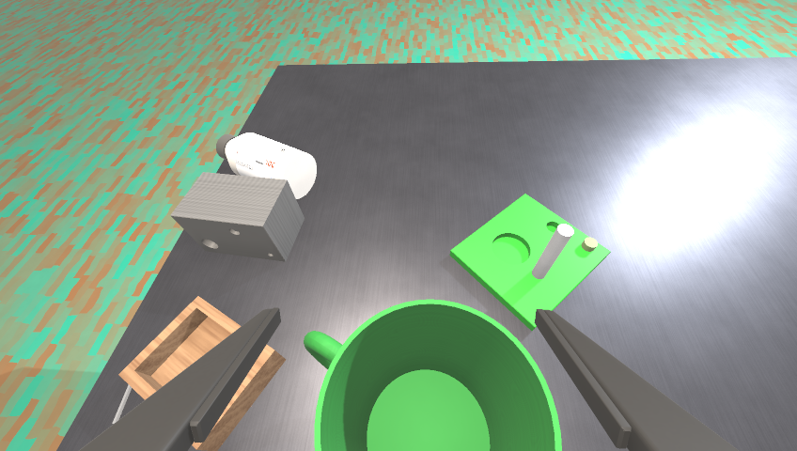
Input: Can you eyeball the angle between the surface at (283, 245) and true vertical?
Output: about 0°
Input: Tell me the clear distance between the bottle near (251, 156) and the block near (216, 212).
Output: about 0.4 in
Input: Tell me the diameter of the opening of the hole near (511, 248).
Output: about 1.4 in
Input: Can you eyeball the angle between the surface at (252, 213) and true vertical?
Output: about 90°
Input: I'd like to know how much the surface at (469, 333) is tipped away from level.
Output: about 88°
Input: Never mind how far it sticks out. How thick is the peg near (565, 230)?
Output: about 0.4 in
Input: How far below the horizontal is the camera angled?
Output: about 53°
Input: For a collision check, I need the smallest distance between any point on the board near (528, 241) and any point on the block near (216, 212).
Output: about 6.2 in
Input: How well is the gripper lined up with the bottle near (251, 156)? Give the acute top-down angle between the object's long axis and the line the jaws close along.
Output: about 29°
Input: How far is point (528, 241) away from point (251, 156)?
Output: about 11.5 in
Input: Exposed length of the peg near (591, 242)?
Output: about 0.3 in
